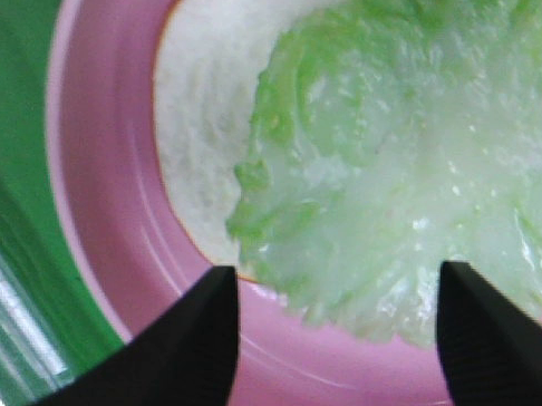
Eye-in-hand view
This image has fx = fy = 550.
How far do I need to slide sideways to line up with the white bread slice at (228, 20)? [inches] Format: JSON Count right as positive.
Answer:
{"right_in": -1.1}
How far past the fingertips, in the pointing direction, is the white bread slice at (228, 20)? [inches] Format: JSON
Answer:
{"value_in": 1.8}
